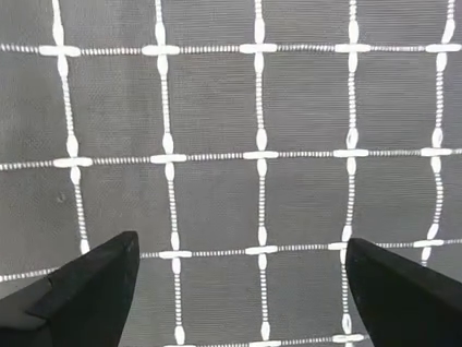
wrist frame vert delta from the gripper axis to the grey cloth near (4, 212): 1.0 centimetres up
the grey cloth near (4, 212) left-right relation to gripper: left
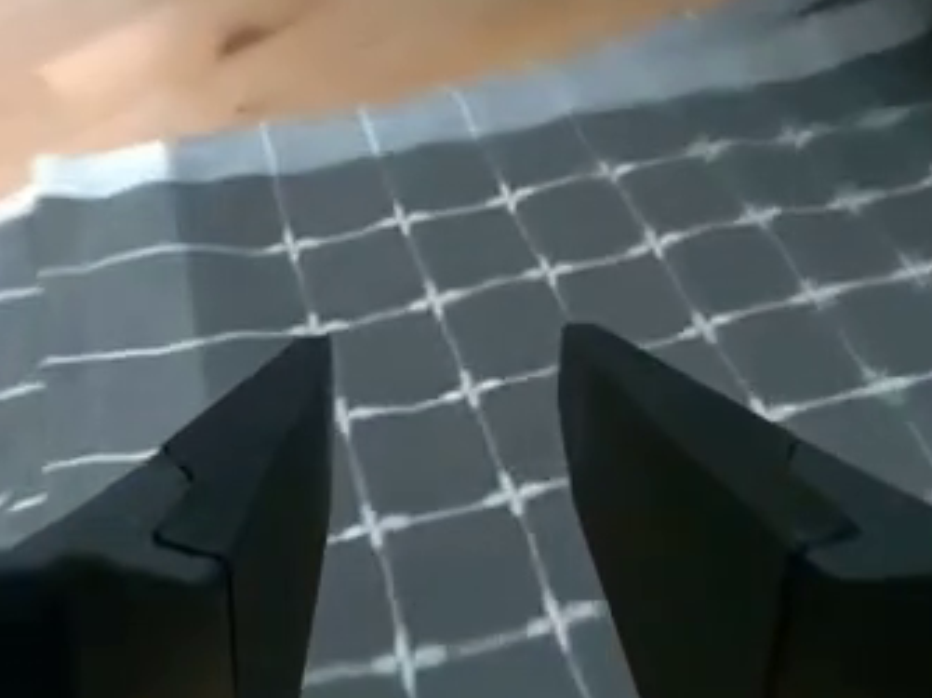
the grey cloth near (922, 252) left-right relation to gripper: right
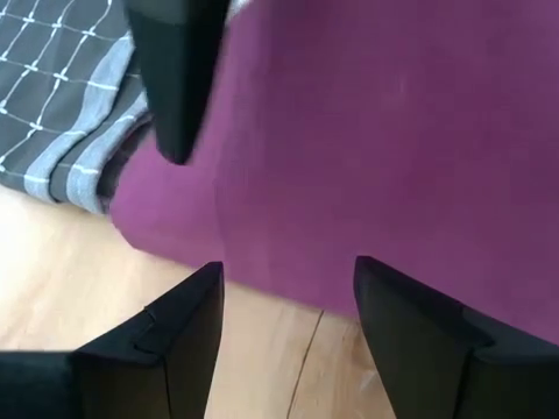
the grey cloth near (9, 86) left-right relation to gripper: left
